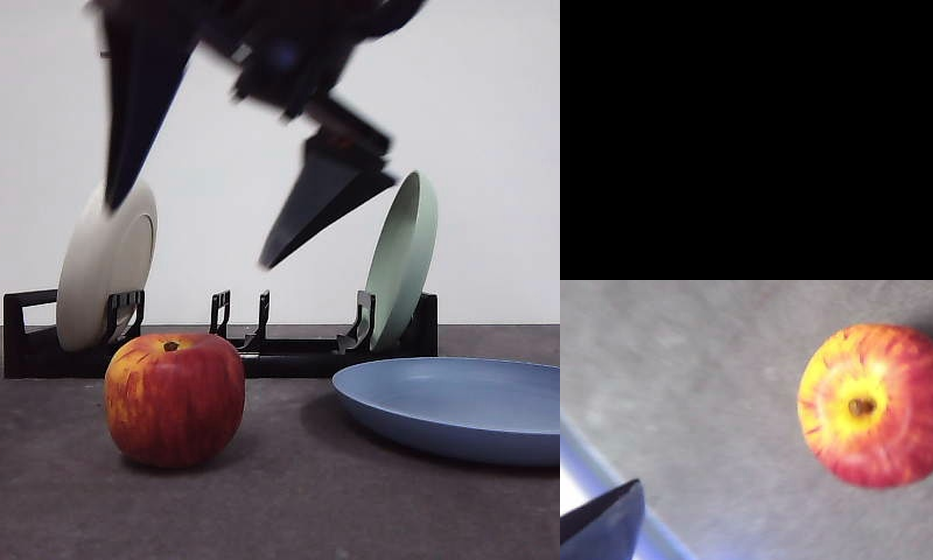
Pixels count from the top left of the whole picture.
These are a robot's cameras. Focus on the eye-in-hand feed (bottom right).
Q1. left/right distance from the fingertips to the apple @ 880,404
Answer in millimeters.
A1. right: 24 millimeters

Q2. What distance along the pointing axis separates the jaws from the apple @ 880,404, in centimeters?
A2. 7.0 centimeters

